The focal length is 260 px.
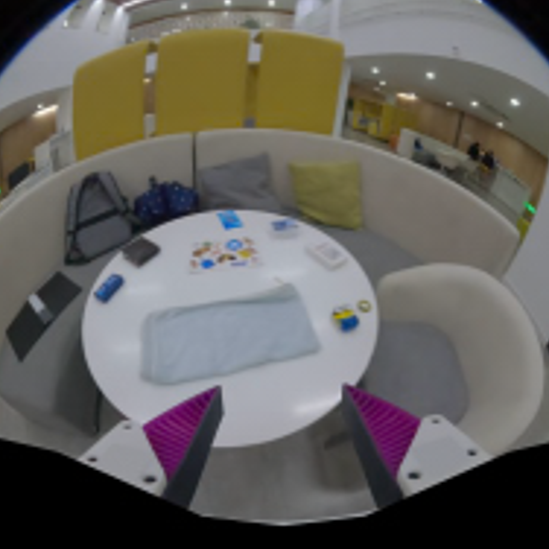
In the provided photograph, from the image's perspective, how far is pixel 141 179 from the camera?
1.299 meters

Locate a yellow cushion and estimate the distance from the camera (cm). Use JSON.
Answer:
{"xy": [328, 191], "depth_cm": 136.7}

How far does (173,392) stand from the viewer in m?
0.436

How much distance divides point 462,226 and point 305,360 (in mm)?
1117

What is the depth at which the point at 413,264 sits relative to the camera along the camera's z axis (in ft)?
4.041

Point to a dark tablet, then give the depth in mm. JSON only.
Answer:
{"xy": [138, 252], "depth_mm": 724}

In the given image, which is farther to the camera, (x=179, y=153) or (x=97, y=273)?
(x=179, y=153)

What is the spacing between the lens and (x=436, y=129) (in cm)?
536.7

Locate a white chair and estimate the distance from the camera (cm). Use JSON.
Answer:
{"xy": [477, 334], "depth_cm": 68.2}

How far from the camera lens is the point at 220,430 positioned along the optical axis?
0.388 m

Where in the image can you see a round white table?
[176,398]

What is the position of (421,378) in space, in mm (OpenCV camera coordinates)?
(483, 332, 684)

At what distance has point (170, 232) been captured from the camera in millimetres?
856

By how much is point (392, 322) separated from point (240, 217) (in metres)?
0.683

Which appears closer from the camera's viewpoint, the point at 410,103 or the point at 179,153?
the point at 179,153

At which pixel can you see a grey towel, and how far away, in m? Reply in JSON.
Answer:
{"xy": [226, 340], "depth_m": 0.531}

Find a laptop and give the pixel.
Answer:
[36,325]

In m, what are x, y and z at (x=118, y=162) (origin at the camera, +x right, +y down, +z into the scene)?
(-0.905, -0.669, 1.162)

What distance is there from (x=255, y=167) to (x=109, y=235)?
893 mm

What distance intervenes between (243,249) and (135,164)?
3.348 ft

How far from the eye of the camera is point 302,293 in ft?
2.176

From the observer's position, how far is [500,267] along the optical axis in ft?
2.815
